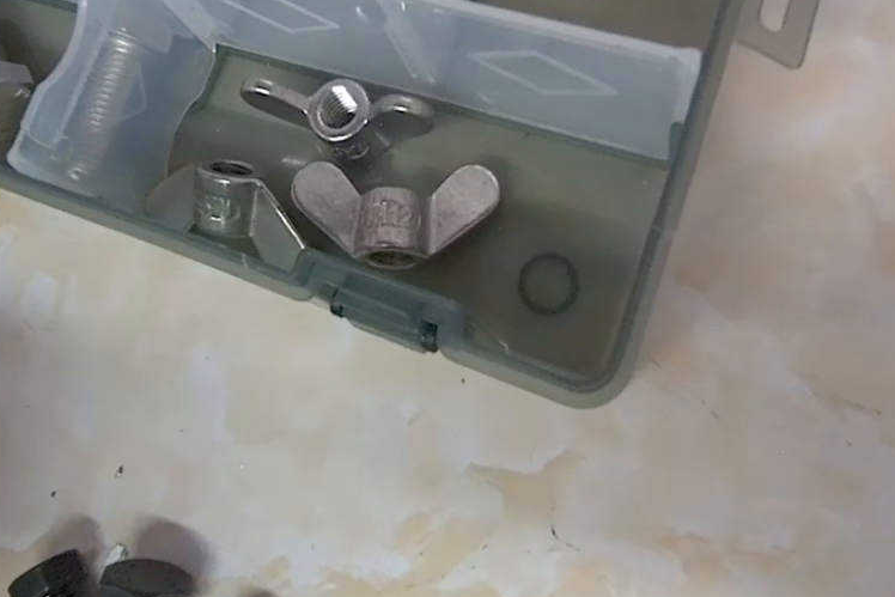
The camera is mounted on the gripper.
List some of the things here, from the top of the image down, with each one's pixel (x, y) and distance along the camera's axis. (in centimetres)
1. metal wing nut: [227, 201], 21.8 cm
2. metal wing nut: [385, 227], 20.8 cm
3. black rubber ring: [548, 284], 21.1 cm

